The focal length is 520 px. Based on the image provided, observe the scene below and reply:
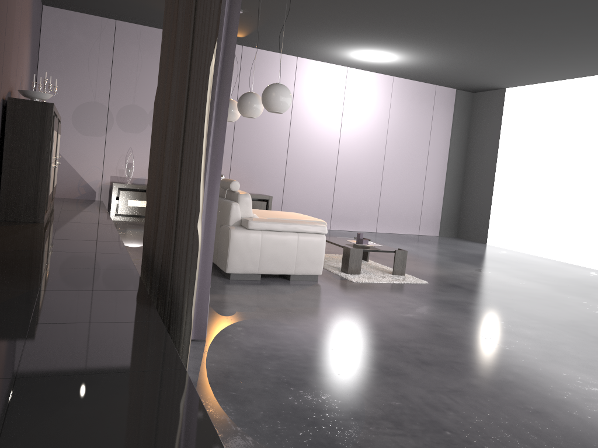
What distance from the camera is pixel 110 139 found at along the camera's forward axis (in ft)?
26.1

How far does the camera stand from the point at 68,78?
763cm

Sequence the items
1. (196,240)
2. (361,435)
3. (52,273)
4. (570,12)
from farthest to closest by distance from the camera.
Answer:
1. (570,12)
2. (52,273)
3. (196,240)
4. (361,435)

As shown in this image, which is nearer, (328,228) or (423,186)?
(328,228)

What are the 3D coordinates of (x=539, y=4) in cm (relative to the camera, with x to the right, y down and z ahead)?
(251, -203, 540)

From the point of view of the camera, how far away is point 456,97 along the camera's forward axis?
34.3 ft

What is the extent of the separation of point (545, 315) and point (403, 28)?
4038 millimetres

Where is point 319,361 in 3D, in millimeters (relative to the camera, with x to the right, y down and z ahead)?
(107, 868, 2753)

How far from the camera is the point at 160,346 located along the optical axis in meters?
1.89

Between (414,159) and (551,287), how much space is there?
474 cm

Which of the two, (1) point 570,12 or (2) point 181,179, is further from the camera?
(1) point 570,12

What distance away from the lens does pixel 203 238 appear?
2.80 metres

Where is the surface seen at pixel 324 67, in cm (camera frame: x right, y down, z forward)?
(46, -234, 925)

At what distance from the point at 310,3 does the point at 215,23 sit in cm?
413

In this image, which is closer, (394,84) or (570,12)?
(570,12)

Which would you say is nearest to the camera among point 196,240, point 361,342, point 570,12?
point 196,240

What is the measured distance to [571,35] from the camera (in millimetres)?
6313

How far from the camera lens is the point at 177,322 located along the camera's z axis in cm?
261

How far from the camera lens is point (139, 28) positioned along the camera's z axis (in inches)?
314

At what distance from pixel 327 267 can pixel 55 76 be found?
5.05m

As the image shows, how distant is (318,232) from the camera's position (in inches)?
187

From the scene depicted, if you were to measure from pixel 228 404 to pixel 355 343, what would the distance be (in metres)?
1.17

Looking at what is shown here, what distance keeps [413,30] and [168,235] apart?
16.2ft
